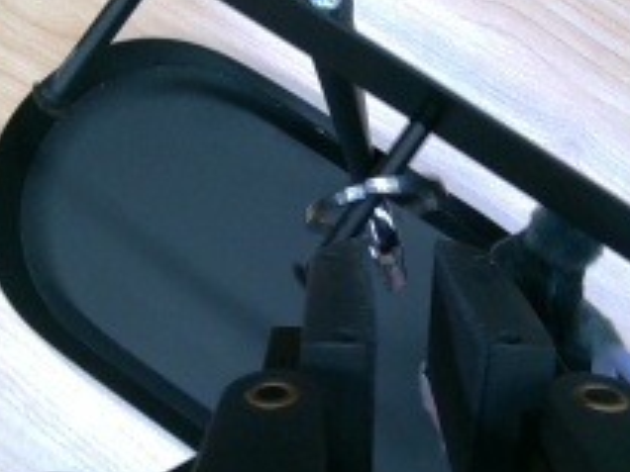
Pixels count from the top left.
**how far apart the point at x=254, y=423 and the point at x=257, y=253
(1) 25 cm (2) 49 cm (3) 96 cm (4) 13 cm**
1

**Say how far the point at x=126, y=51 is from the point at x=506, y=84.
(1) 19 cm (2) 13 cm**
1

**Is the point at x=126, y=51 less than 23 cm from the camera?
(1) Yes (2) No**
2

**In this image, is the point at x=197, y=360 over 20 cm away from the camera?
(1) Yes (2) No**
1

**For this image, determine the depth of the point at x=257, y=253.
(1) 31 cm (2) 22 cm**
1

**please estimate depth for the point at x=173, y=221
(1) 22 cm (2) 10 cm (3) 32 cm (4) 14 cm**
3

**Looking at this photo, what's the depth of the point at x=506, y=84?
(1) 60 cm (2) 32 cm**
2

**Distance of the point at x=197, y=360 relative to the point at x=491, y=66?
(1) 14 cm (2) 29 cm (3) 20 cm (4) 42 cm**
3

